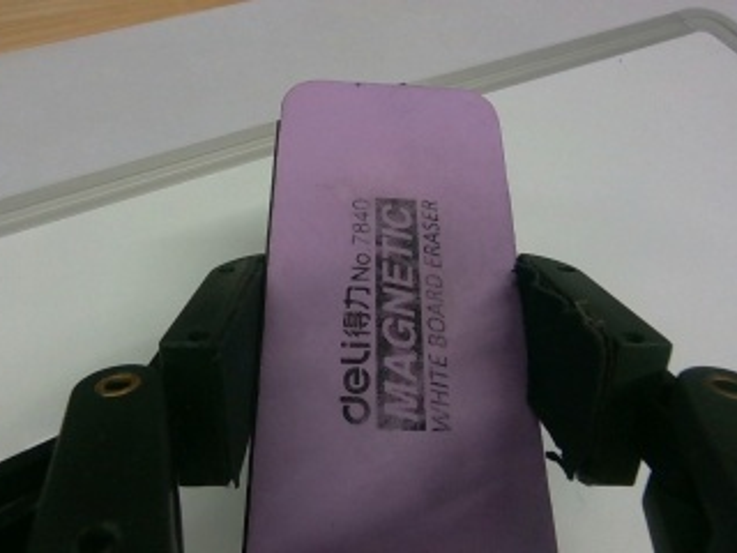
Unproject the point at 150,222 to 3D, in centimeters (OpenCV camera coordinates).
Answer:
(-8.4, -2.1, 18.8)

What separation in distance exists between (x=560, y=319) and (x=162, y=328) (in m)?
0.13

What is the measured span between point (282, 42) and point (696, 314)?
0.747 feet

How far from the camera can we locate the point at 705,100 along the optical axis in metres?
0.25

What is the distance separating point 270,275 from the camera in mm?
86

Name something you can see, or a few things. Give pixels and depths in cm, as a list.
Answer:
- purple eraser (390, 312): 8.6 cm

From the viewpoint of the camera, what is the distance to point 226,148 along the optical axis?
0.21 metres

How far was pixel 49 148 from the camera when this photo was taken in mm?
212

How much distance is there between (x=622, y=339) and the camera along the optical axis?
0.07 m

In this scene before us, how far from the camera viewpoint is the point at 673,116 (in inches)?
9.60

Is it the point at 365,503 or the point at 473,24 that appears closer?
the point at 365,503

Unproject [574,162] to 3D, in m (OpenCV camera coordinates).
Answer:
(0.090, -0.050, 0.222)

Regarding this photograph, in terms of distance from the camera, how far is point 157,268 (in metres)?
0.18

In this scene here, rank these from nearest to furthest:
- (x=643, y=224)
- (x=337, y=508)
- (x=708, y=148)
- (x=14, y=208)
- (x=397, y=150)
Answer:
(x=337, y=508), (x=397, y=150), (x=14, y=208), (x=643, y=224), (x=708, y=148)

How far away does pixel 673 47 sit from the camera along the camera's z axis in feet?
0.89

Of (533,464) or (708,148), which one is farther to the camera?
(708,148)

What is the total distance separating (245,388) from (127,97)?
0.690 feet
